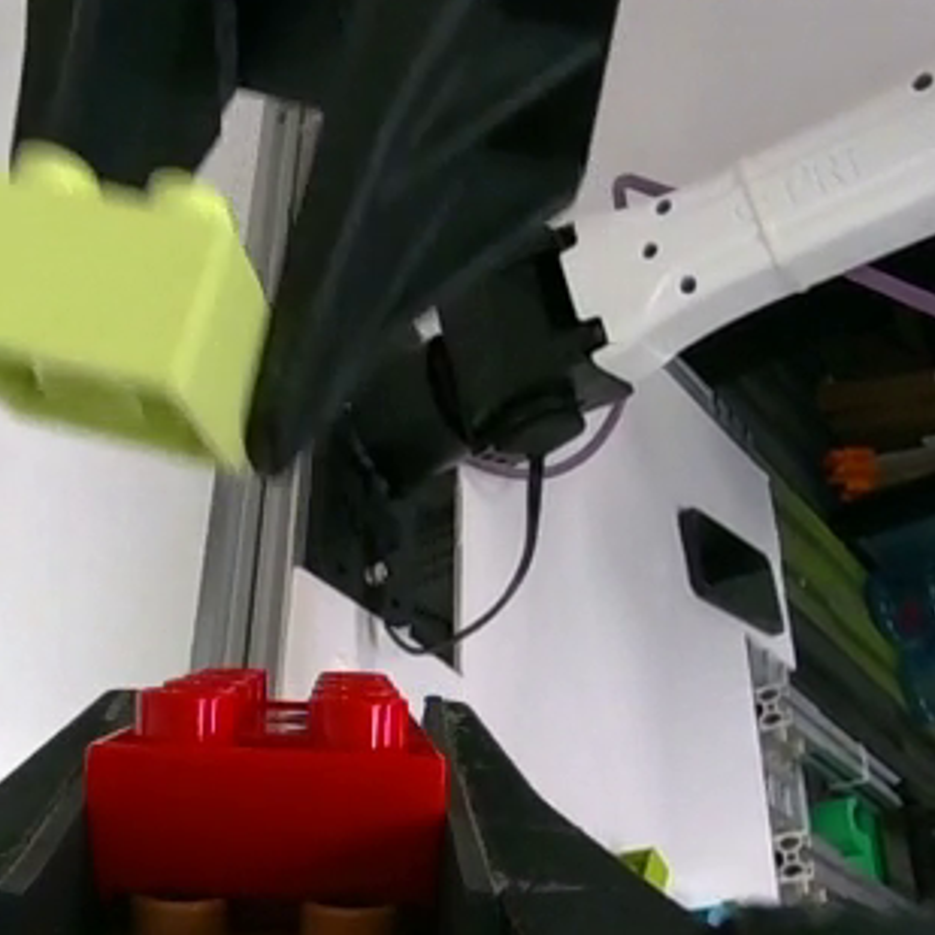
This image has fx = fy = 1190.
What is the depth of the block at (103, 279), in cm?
13.3
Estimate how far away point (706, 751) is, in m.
0.829
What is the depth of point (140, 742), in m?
0.108
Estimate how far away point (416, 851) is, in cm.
10.8
